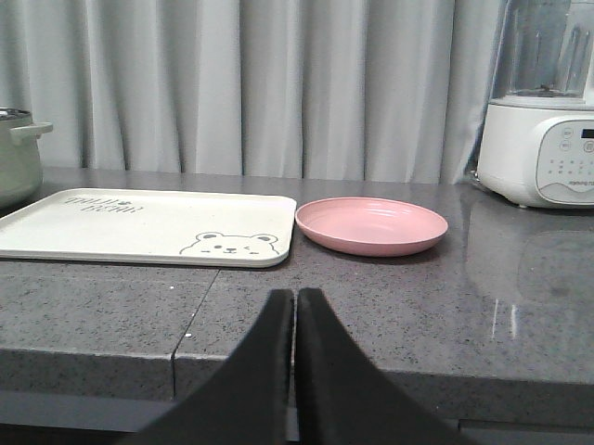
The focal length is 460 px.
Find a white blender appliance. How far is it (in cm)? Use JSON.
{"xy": [536, 146], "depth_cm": 71.9}
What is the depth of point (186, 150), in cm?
98.3
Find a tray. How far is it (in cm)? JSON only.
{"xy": [87, 224], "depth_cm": 62.3}
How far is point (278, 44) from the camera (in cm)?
91.0
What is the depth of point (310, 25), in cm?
89.7
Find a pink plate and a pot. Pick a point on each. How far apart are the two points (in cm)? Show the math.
Pink plate: pixel (357, 226), depth ≈ 64.2 cm
Pot: pixel (19, 133), depth ≈ 64.5 cm
Gap across the image ≈ 48.7 cm
Depth gap = 64.5 - 64.2 = 0.3 cm
Distance = √(gap across the image² + depth gap²) = √(48.7² + 0.3²) = 48.7 cm
